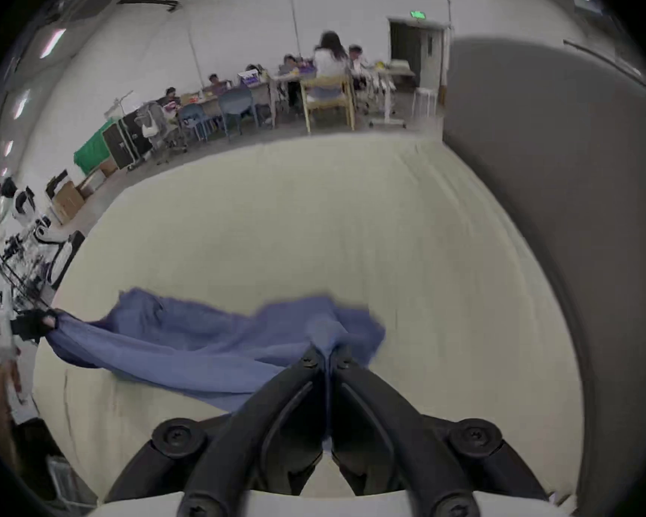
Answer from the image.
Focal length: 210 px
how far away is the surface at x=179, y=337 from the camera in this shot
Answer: approximately 30.9 centimeters
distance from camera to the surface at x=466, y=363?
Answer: approximately 24.4 centimeters
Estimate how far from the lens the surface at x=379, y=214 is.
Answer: approximately 46.0 centimeters
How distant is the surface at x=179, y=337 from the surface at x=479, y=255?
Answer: approximately 59.5 centimeters
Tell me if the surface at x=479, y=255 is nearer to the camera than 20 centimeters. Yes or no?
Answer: no
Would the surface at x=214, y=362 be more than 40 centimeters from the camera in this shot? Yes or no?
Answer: no
